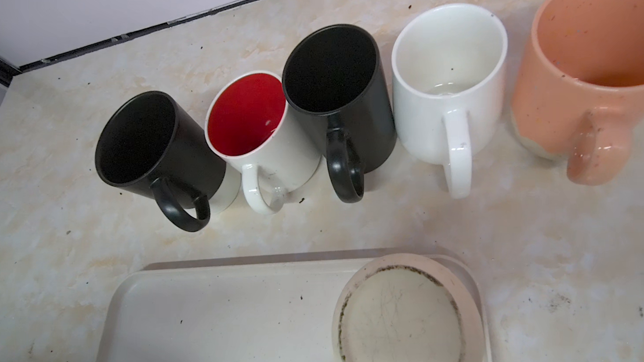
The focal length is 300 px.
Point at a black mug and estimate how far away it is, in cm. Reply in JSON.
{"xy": [332, 75], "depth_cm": 26.8}
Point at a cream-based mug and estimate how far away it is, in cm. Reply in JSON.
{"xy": [622, 26], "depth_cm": 20.7}
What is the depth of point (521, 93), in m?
0.218
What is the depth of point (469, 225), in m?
0.256
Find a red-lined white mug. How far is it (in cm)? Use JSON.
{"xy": [250, 117], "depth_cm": 29.8}
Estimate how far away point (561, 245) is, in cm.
23.3
